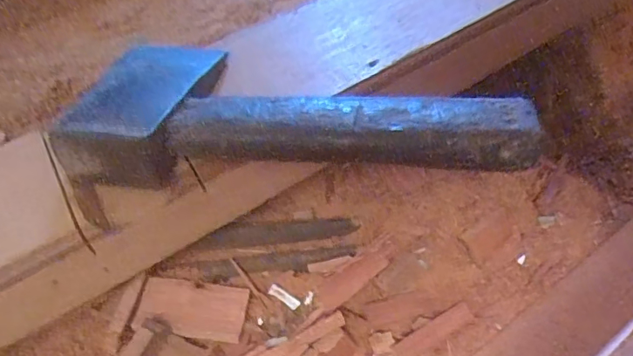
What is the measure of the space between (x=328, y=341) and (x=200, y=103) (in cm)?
14.9

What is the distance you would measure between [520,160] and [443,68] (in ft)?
0.413

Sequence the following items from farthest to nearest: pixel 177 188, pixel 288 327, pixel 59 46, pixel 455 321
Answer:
pixel 59 46
pixel 455 321
pixel 288 327
pixel 177 188

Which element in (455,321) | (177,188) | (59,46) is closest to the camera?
(177,188)

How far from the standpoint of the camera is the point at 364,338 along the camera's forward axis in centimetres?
29.9

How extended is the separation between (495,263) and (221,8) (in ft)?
0.971

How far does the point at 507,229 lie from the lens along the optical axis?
0.341 metres

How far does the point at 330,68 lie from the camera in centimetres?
30.4

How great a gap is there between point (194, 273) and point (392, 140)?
0.157 m

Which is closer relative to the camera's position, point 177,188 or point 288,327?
point 177,188

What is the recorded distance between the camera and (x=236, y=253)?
0.315 meters

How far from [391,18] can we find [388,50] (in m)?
0.036

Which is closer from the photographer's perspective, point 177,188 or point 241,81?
point 177,188

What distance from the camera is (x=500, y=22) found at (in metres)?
0.324

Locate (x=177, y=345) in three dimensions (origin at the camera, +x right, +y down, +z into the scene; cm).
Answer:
(-7.8, 9.3, 27.4)

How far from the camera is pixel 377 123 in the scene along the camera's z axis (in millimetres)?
223

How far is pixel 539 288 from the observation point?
329 mm

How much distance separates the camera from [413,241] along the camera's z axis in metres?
0.313

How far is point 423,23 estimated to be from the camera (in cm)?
32.2

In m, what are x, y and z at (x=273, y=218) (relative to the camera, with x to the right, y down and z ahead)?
(-0.029, 0.028, 0.334)

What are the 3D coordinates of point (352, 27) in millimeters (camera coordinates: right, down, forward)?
(24, -100, 325)

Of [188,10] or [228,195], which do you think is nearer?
[228,195]

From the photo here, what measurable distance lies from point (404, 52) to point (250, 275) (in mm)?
166
